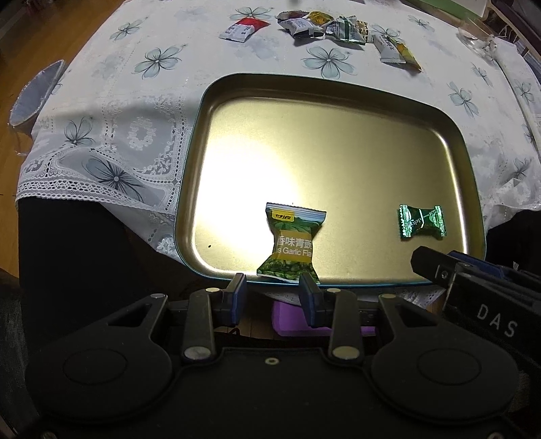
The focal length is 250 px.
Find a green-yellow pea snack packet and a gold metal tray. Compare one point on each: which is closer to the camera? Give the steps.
Green-yellow pea snack packet: pixel (292, 243), depth: about 20.1 cm
Gold metal tray: pixel (338, 101), depth: about 26.3 cm
Comparison: 20.1 < 26.3
Closer to the camera: green-yellow pea snack packet
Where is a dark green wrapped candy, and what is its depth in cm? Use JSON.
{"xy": [421, 221], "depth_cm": 22.3}
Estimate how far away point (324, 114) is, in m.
0.263
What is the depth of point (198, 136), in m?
0.234
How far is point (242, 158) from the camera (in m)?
0.245
